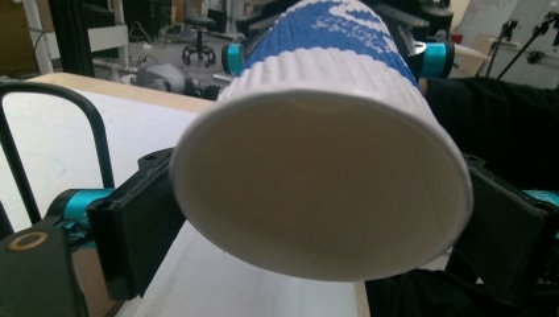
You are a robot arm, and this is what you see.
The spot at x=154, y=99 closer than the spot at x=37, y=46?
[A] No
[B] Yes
[B]

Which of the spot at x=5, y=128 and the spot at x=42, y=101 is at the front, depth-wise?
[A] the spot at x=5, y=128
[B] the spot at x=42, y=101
[A]

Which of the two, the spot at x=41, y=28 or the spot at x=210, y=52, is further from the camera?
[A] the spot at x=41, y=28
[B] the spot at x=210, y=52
[B]

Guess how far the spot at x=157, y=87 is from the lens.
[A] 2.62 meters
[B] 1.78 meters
[B]

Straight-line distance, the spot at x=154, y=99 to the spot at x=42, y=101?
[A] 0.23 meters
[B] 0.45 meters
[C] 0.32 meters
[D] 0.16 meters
[D]

